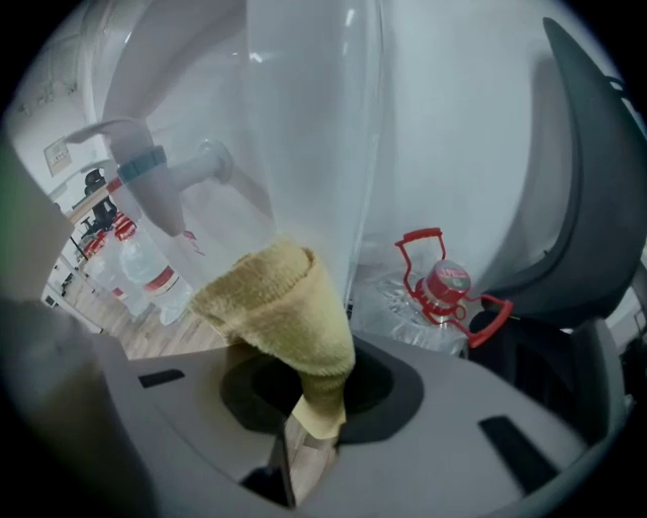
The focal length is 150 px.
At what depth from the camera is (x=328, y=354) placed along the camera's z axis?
0.069 m

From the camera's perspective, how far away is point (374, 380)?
0.064 m

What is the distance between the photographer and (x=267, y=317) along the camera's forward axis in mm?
62

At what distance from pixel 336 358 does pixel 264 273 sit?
0.183 feet

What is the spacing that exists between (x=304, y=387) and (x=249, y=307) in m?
0.063

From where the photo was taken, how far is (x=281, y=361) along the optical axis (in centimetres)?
7.2

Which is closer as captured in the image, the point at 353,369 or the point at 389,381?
the point at 389,381

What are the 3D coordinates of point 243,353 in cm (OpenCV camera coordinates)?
(-4.3, 5.1, 6.7)

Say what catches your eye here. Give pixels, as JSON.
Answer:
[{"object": "red cap", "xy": [446, 282]}, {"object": "white tap", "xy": [162, 171]}]

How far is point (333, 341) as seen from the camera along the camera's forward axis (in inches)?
2.77

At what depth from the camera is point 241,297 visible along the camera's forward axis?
0.062m

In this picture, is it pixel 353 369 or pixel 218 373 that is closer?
pixel 218 373

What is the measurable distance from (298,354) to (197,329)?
876 millimetres

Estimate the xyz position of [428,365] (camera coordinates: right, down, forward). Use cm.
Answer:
(4.8, 5.1, 5.4)

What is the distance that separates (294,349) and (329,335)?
0.018 metres

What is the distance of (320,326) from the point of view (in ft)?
0.225

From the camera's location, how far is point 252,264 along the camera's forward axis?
0.062 metres
